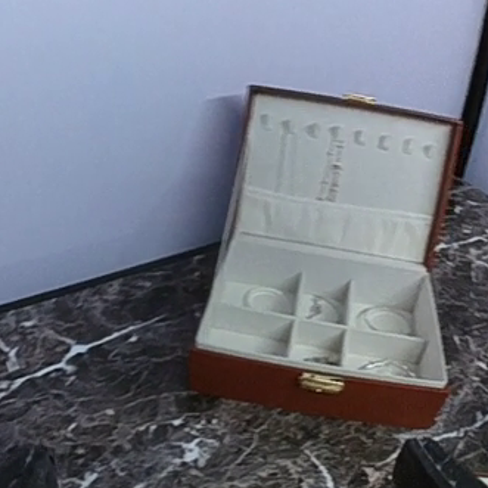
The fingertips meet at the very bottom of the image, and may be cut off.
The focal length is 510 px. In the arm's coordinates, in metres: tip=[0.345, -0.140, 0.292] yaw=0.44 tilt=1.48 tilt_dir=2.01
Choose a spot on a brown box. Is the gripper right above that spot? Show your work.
Brown box: pixel (320, 325)
Going straight down, the gripper lands: below the image
Gap right in the image ≈ 0.109 m
Gap up in the image ≈ 0.310 m
Image right, in the arm's axes = (cos(yaw), sin(yaw)) = (cos(0.44), sin(0.44)) = (0.905, 0.426)
Image up, in the arm's axes = (-sin(yaw), cos(yaw)) = (-0.426, 0.905)
Move = gap right · image right + gap up · image up = 0.109 · (0.905, 0.426) + 0.310 · (-0.426, 0.905) = (-0.033, 0.327) m
Target = tip + move = (0.345, -0.140) + (-0.033, 0.327) = (0.312, 0.187) m
Length of the move = √((-0.033)² + 0.327²) = 0.329 m
Lined up (within 0.02 m)? 0.329 ≥ 0.02, so no
